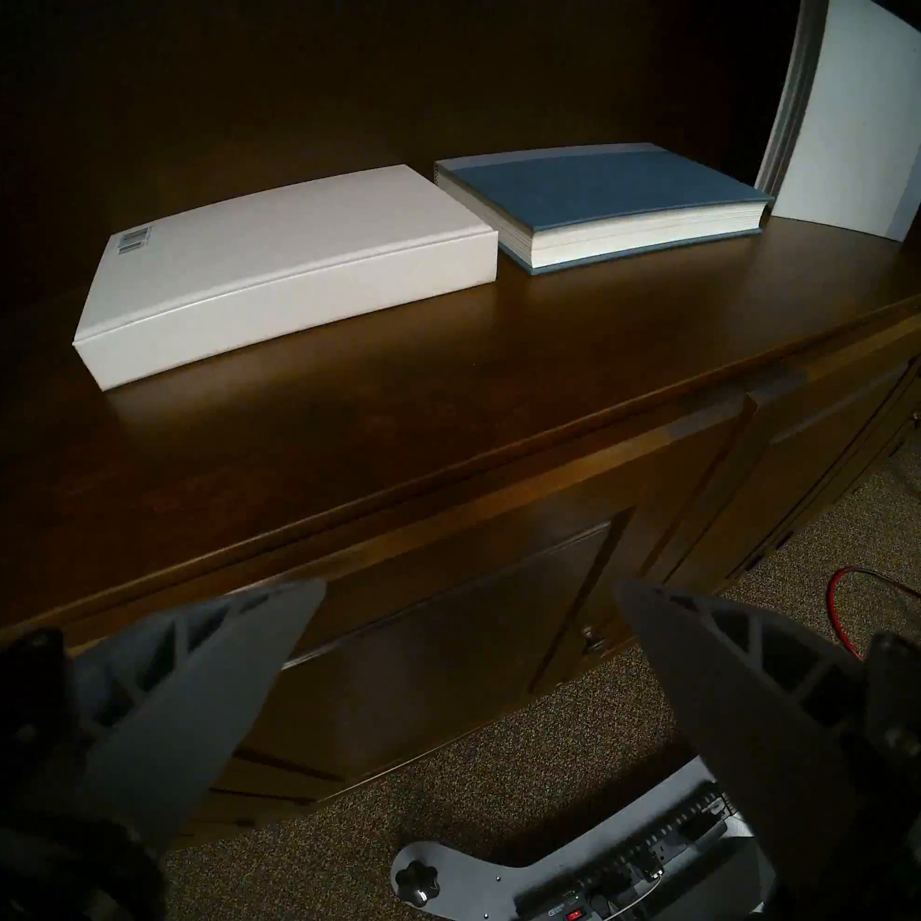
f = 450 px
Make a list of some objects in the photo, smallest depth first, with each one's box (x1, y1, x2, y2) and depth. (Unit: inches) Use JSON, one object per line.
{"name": "white book", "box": [73, 165, 497, 390], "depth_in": 8.5}
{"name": "wooden cabinet", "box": [215, 390, 743, 811], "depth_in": 10.6}
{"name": "blue book", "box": [435, 143, 771, 274], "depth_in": 11.2}
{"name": "wooden cabinet", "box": [172, 789, 314, 849], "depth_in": 16.6}

